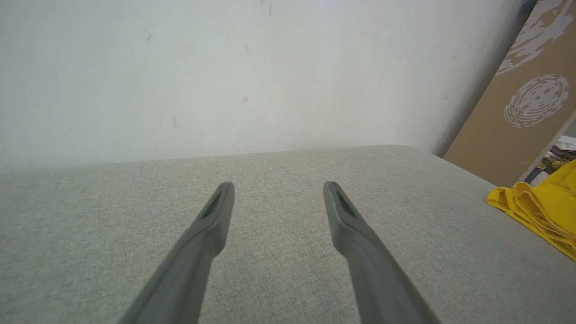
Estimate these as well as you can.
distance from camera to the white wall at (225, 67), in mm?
381 millimeters.
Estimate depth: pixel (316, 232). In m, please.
0.195 meters.
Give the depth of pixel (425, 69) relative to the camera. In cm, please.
62.4 centimeters.
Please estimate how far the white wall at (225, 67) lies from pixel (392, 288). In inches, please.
15.6 inches.
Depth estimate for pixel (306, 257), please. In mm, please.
170 millimeters.
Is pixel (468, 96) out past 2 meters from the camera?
Nope.
